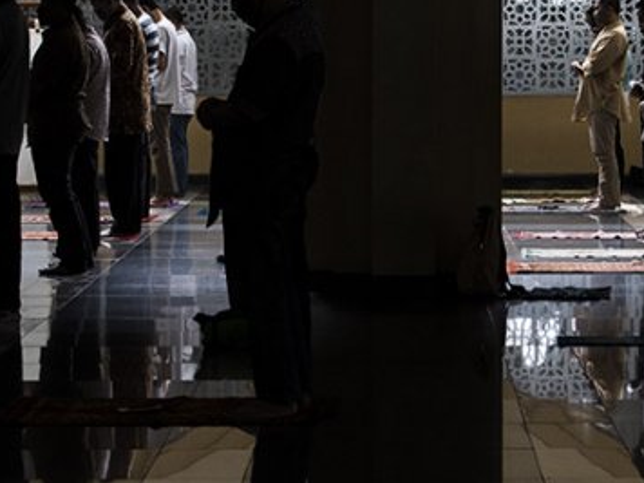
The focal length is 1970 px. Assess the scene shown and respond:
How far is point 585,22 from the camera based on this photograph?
725 inches

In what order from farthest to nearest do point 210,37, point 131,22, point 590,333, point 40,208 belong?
point 210,37, point 40,208, point 131,22, point 590,333

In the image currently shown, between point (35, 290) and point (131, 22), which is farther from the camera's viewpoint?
point (131, 22)

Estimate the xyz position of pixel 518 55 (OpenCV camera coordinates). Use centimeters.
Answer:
(184, -175, 1851)

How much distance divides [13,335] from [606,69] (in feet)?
24.2

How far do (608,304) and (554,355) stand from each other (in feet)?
5.16

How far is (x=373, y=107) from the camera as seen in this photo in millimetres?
9550

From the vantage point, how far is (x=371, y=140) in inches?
378

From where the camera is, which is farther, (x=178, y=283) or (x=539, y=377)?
(x=178, y=283)

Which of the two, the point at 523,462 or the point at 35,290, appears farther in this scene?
the point at 35,290

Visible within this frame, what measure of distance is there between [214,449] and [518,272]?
4.82 metres

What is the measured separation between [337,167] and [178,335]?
1.78 metres

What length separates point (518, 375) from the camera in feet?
24.3

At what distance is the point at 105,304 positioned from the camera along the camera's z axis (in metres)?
9.34

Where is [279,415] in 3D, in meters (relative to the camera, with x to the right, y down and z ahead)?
(-0.14, 0.57, 6.45)

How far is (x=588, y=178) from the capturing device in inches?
721

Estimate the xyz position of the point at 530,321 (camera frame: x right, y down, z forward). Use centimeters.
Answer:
(94, 36, 882)

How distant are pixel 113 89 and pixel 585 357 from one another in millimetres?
5141

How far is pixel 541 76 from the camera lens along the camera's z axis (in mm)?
18514

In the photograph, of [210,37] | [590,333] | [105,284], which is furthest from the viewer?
[210,37]

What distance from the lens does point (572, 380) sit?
23.9ft

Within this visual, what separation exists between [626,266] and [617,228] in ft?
8.07

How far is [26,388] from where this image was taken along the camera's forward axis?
7.09 meters
